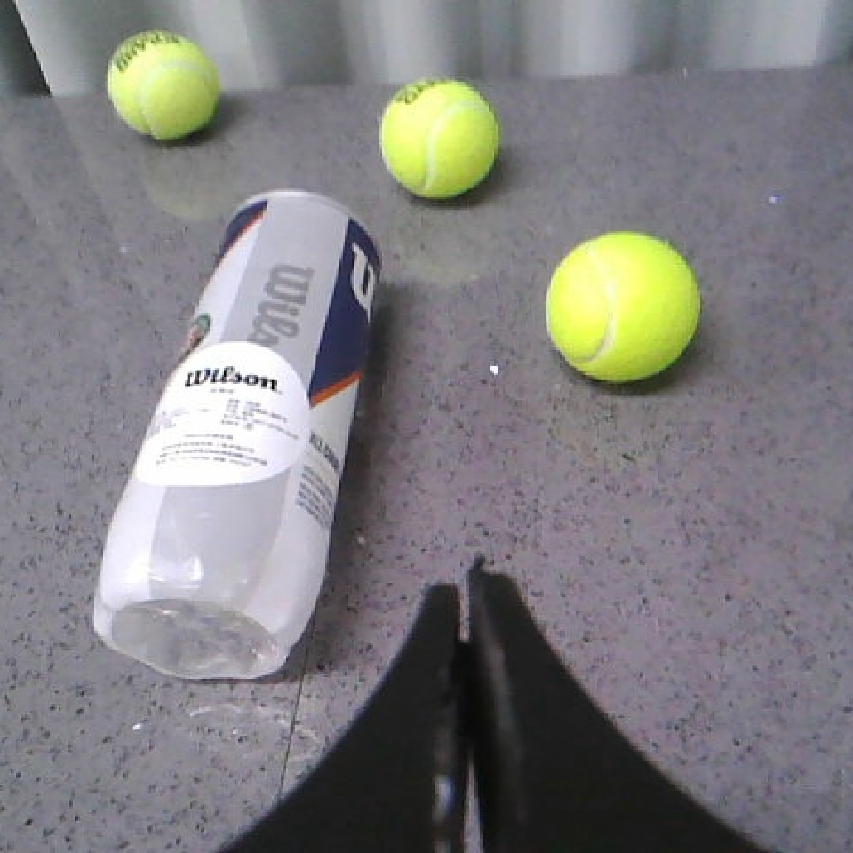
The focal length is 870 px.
Projected onto the approach axis, the distance from the fingertips to the tennis can comes to 184 mm.
Horizontally, the tennis can is offset from the gripper to the left.
